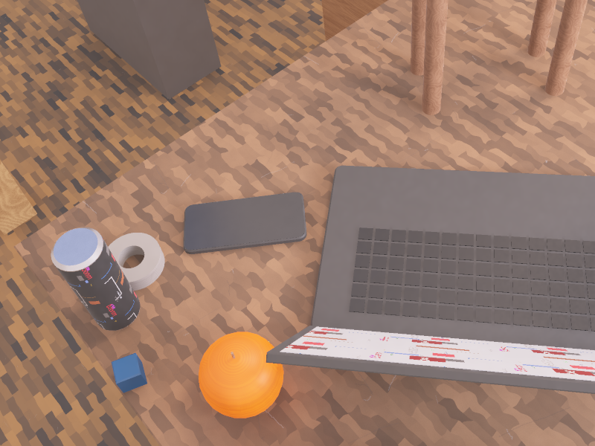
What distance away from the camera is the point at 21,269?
195.1cm

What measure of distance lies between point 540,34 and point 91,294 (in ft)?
2.184

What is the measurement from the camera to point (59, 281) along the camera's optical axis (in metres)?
0.835

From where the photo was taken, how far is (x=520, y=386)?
0.508 meters

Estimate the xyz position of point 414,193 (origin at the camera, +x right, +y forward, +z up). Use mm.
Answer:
(140, 837, 35)

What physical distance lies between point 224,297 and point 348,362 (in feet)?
0.959

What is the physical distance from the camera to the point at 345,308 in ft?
2.482

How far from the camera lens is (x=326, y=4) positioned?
2.234 metres

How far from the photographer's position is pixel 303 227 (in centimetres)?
83.1

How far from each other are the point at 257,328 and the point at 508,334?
26.5 cm

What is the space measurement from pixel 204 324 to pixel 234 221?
0.451 ft

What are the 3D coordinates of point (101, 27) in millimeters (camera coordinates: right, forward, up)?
(-677, 2414, 675)

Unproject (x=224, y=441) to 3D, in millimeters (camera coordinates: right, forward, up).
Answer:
(-72, 697, -218)

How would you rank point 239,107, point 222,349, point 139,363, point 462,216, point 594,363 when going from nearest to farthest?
point 594,363 < point 222,349 < point 139,363 < point 462,216 < point 239,107

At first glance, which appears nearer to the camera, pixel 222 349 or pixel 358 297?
pixel 222 349

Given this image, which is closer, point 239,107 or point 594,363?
point 594,363

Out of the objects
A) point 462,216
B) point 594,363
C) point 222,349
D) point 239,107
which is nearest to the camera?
point 594,363

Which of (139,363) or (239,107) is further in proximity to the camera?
(239,107)

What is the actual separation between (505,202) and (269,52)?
5.543 feet

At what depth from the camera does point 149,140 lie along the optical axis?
2.191m

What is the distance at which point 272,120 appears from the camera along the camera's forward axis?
0.954 meters

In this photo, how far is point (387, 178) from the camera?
85.6cm

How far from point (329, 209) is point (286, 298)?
12.4cm
